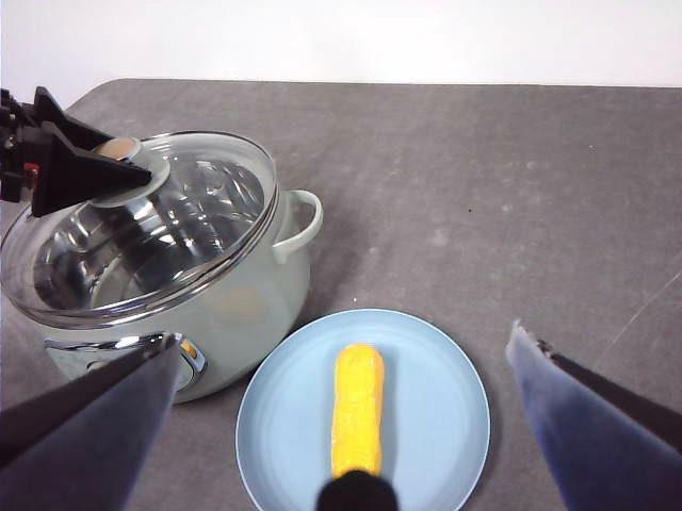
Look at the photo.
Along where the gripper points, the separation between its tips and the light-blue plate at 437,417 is 8 inches.
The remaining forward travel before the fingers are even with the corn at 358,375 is 8 inches.
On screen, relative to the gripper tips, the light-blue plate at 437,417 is lower.
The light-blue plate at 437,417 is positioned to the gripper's right.
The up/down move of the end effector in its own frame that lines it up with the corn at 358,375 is 6 inches down.
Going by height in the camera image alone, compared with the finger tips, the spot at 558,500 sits lower.
